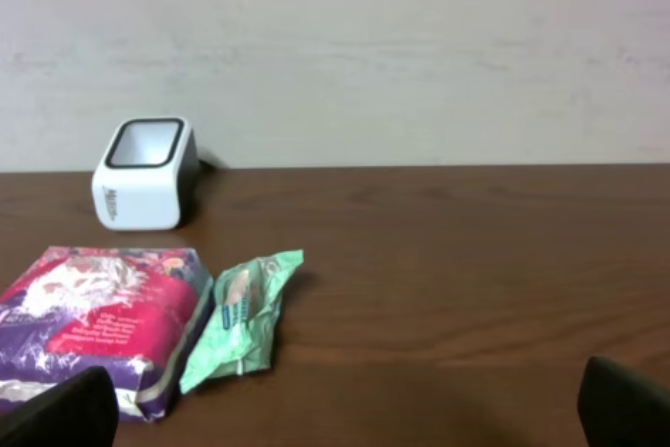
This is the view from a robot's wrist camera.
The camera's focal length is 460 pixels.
What is the vector from the point where the gripper's fingertips close together to the snack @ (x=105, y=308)? Camera axes: x right, y down, z forward. Unit: m.
Answer: -0.142, 0.008, 0.184
